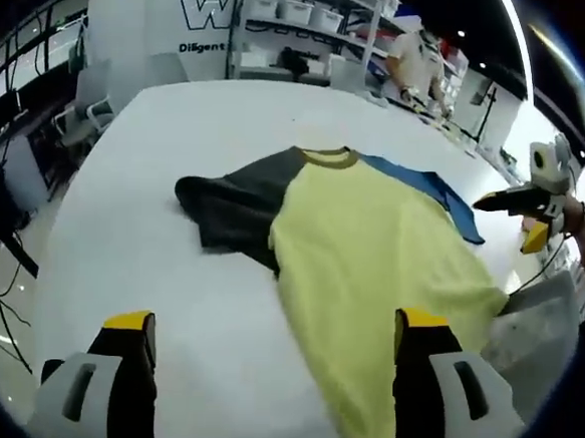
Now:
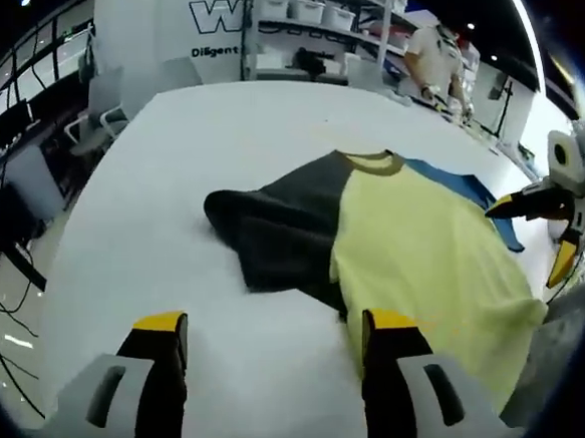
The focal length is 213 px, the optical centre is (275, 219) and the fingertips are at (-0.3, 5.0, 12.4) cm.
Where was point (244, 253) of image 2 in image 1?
[203, 225]
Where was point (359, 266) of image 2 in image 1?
[297, 239]
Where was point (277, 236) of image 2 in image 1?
[227, 210]
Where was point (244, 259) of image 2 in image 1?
[202, 229]
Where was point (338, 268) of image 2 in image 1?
[275, 238]
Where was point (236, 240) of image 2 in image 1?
[198, 215]
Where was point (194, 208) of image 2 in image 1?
[166, 192]
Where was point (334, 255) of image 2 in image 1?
[273, 228]
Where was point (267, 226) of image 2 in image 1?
[223, 204]
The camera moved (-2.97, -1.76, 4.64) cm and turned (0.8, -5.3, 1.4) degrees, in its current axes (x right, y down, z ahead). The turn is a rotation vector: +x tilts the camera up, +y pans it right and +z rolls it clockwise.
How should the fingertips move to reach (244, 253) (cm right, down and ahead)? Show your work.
Match in image 1: (203, 225)
Lens distortion: small
With the camera's turn undone = (203, 225) rotated by (-0.8, 5.3, -1.4) degrees = (225, 229)
Disparity in y = 229 - 253 = -24 px
Pixels from centre = 229 - 219 = 10 px
Depth = (focal length * move down - pixels from centre * move ahead) / disparity = (213 * (-1.76) - 10 * 4.64) / (-24) = (-374.88 - 46.4) / (-24) = -421.28 / (-24) = 17.6 cm
Right of the camera = (x - centre x) * depth / focal length = (244 - 275) * 17.6 / 213 = -2.6 cm
Down from the camera = (y - centre y) * depth / focal length = (253 - 219) * 17.6 / 213 = 2.8 cm
From the fingertips = (right, down, depth) - fingertips = (-2.6, 2.8, 17.6) - (-0.3, 5.0, 12.4) = (-2.3, -2.2, 5.2) cm
Would the fingertips close on that exact spot? no
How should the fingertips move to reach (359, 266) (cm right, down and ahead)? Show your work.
Match in image 1: (297, 239)
Lens distortion: too large to triangulate
Estimated depth ~ 17.2 cm
Right of the camera ~ 7.4 cm
Down from the camera ~ 4.1 cm
From the fingertips = (right, down, depth) - fingertips = (7.4, 4.1, 17.2) - (-0.3, 5.0, 12.4) = (7.7, -0.9, 4.8) cm
Would the fingertips close on that exact spot? no
